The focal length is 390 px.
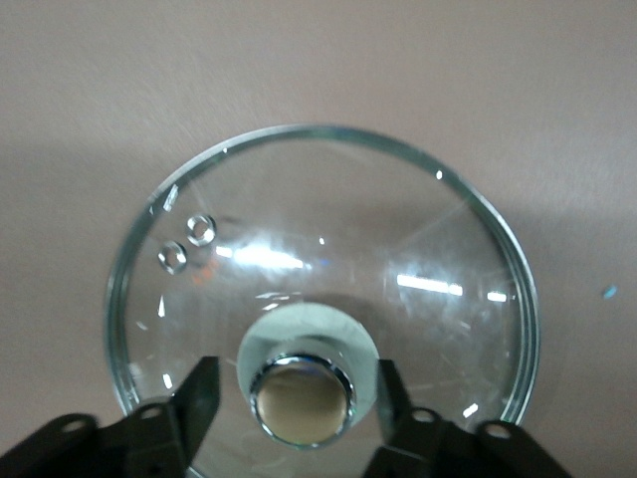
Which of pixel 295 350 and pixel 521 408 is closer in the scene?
pixel 295 350

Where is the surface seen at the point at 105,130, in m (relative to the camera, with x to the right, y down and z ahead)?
(-0.119, -0.062, 0.210)

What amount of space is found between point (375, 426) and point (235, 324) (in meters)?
0.10

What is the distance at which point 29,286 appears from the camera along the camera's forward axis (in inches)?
8.84

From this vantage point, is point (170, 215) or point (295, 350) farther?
point (170, 215)

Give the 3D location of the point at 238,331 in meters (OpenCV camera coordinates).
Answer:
(-0.048, 0.050, 0.222)

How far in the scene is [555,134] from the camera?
0.658 feet

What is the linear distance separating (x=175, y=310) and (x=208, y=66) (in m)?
0.14

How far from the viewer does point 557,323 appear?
0.21 metres

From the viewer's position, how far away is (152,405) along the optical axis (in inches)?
4.49

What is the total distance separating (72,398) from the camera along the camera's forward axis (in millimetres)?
234

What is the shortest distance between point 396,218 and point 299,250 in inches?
2.21

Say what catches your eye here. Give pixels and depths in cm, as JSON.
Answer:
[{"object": "lid", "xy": [328, 229], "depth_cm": 21.2}, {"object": "knob", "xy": [301, 399], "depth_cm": 14.9}]

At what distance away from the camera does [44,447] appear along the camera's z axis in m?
0.10

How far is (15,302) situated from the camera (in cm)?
22.6

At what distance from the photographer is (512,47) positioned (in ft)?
0.64

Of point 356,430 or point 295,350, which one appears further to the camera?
point 356,430

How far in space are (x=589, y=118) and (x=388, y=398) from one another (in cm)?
18.0
